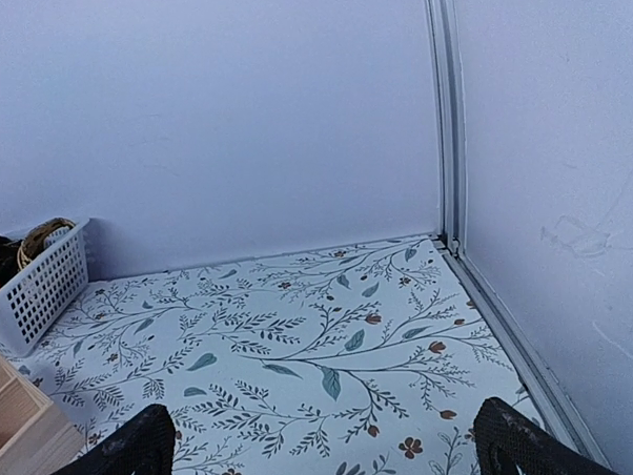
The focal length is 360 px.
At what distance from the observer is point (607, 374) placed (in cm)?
20.5

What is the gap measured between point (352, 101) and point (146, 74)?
28.4 cm

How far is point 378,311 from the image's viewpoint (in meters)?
0.356

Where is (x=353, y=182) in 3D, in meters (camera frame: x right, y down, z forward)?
(0.051, -0.076, 0.490)

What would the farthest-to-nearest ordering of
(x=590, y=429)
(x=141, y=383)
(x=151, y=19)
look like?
1. (x=151, y=19)
2. (x=141, y=383)
3. (x=590, y=429)

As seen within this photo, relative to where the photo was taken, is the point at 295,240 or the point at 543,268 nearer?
the point at 543,268

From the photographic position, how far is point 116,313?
1.374 feet

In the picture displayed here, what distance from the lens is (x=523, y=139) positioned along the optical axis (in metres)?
0.306

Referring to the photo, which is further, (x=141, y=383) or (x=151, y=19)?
(x=151, y=19)

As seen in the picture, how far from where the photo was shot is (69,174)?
0.470m

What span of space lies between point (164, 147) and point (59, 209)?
0.762ft

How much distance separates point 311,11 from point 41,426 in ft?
1.712

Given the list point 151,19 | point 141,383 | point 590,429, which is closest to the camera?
point 590,429

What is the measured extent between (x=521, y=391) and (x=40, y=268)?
536 millimetres

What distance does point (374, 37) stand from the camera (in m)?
0.411

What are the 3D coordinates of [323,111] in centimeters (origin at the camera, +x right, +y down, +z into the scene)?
(0.9, -16.4, 45.1)

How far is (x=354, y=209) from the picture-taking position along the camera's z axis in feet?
1.658

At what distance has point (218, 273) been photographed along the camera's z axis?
0.477 metres

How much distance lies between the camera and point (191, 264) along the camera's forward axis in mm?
532

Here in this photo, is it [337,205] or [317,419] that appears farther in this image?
[337,205]

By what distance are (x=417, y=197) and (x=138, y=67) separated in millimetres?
437

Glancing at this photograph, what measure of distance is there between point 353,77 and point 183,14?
0.244m

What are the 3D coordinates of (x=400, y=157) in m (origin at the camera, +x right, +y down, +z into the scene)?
(0.115, -0.111, 0.477)
